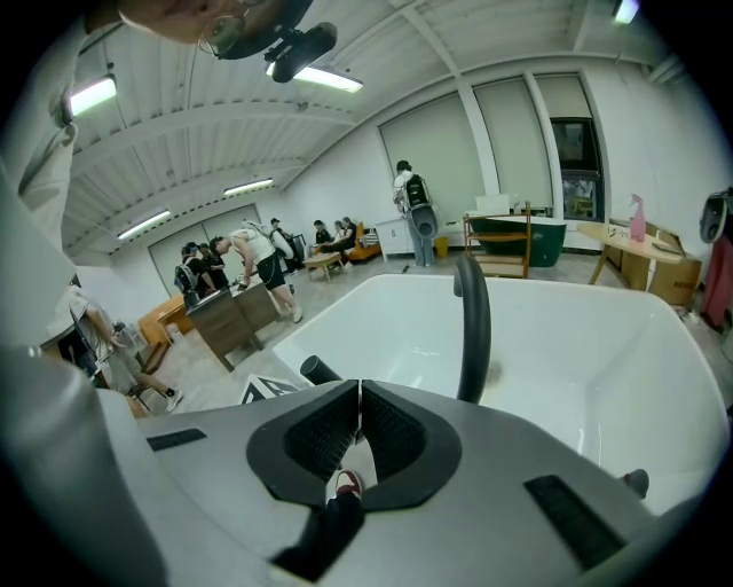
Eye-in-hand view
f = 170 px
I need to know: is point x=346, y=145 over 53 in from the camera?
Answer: yes
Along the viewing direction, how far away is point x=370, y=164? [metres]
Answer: Around 2.881 m.
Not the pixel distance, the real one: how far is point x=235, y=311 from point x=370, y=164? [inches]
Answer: I'd say 131.0 in.
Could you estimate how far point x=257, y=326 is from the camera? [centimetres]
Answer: Approximately 201.1 cm.
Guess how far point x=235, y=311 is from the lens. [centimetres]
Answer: Roughly 149.3 cm.
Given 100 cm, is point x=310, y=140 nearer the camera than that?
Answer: no
